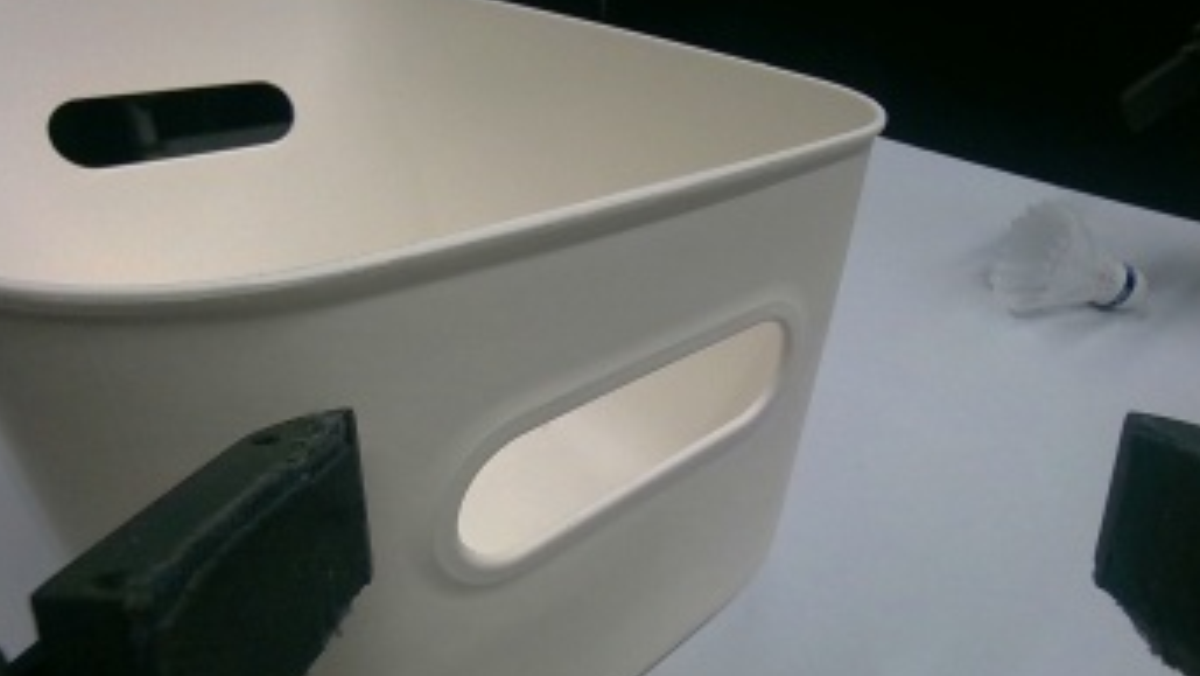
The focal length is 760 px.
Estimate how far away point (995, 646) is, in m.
0.235
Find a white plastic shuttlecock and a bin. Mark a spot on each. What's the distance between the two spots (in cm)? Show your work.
White plastic shuttlecock: pixel (1054, 271), depth ≈ 43.8 cm
Bin: pixel (439, 208), depth ≈ 32.8 cm
Difference across the image ≈ 32.3 cm
Depth difference = 43.8 - 32.8 = 11.0 cm
Distance = √(difference across the image² + depth difference²) = √(32.3² + 11.0²) = 34.1 cm
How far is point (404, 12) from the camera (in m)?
0.302
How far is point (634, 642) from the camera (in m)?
0.203
